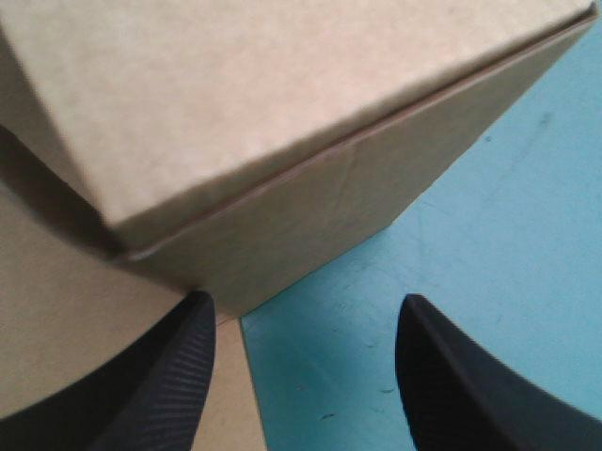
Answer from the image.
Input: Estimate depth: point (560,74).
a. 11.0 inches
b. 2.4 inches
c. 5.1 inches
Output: a
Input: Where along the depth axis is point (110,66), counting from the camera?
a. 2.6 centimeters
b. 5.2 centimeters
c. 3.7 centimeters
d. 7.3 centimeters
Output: d
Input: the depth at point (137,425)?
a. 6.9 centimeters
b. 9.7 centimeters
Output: a
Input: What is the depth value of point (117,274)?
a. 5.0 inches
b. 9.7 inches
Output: b
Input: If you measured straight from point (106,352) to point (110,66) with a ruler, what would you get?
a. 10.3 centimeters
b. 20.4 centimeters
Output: b
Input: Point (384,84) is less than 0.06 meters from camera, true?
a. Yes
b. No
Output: b
